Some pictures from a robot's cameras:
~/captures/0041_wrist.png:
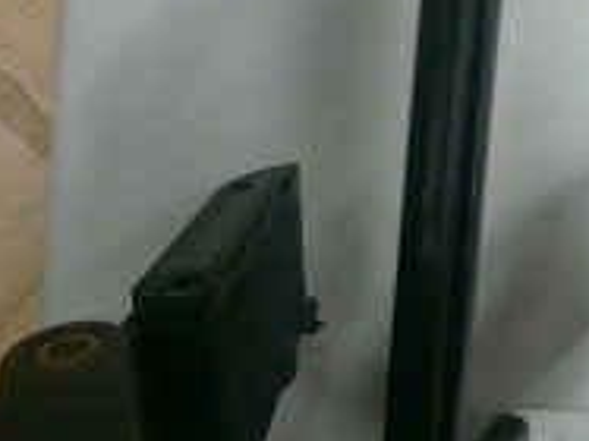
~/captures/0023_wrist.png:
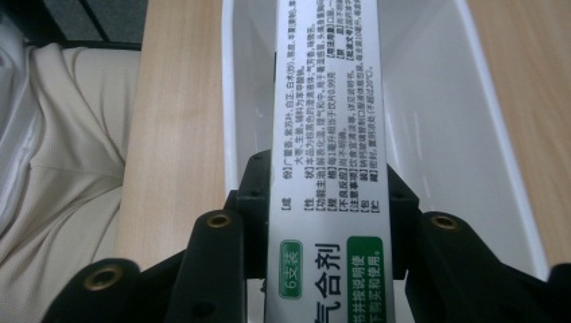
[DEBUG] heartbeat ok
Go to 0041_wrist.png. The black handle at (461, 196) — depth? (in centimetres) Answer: 8.2 cm
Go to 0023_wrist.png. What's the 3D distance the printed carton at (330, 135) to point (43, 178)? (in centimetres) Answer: 35.7 cm
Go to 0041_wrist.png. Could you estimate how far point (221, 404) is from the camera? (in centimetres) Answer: 7.5 cm
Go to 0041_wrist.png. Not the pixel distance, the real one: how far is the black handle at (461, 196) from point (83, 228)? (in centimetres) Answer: 8.1 cm
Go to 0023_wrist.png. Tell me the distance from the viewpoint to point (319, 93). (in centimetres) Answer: 7.9 cm
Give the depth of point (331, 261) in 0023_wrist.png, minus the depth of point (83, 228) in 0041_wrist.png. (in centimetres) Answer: -7.0 cm
